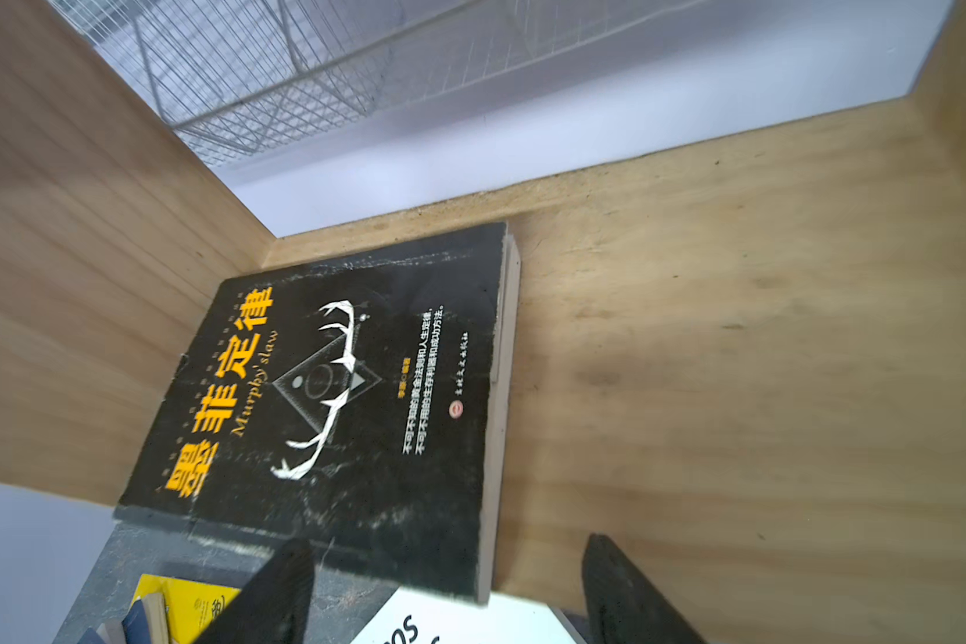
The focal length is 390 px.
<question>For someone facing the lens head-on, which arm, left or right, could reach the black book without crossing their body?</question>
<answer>right</answer>
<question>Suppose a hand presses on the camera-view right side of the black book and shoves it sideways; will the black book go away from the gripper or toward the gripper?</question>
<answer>away from the gripper</answer>
